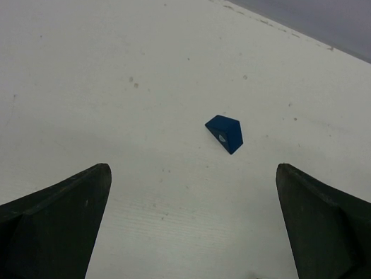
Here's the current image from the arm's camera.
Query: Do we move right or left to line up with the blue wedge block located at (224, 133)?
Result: right
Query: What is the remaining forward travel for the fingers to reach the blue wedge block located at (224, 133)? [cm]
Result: around 17 centimetres
